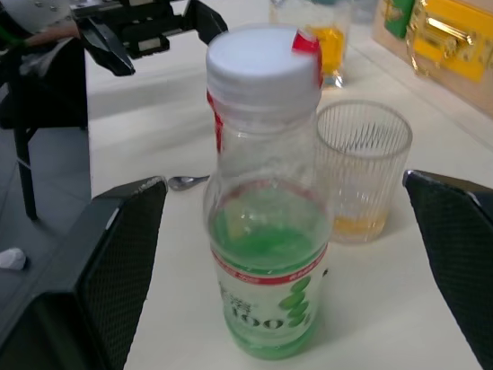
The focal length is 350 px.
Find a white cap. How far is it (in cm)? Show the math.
Location: (262, 81)
Edges: (207, 73), (319, 73)
Size in the image = 319 − 207 = 112 px
Actual size ≈ 3.7 cm
Distance = focal length × actual size ÷ size in the image = 350 × 3.7 ÷ 112 = 11.6 cm
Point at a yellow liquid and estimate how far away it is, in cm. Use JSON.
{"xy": [331, 39], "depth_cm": 40.4}
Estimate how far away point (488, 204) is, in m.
0.071
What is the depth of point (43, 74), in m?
0.954
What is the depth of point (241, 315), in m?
0.188
